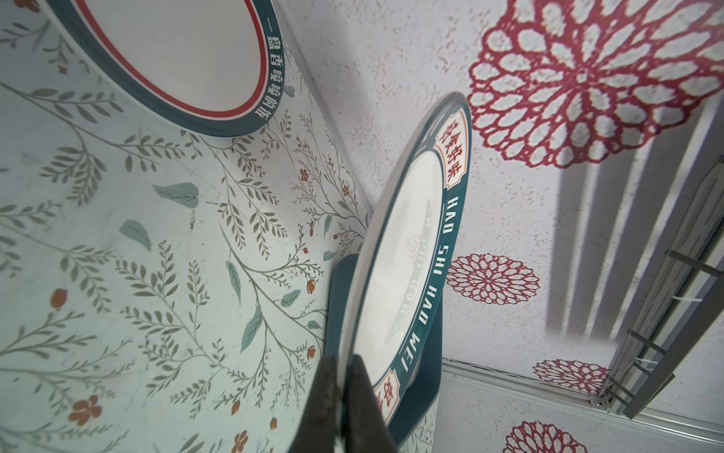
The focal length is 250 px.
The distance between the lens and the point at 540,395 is 73 centimeters.
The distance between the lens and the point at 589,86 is 26 centimeters.
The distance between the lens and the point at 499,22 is 25 centimeters.
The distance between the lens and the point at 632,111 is 26 centimeters.
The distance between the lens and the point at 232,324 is 23 centimeters.
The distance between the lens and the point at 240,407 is 23 centimeters.
